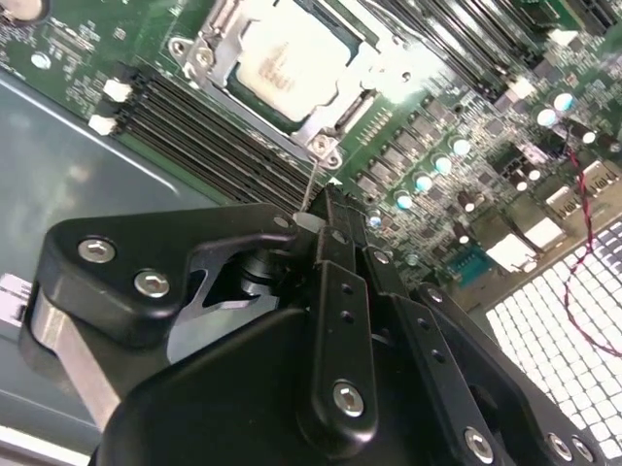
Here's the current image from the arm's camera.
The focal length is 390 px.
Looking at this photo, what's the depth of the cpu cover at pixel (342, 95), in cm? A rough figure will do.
19 centimetres

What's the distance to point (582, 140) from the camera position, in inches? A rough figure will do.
7 inches

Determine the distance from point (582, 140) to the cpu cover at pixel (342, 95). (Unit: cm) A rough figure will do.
12 centimetres

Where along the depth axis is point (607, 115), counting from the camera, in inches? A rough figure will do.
8 inches

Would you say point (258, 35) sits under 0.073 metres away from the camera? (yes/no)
No

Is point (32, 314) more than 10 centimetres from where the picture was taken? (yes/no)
No

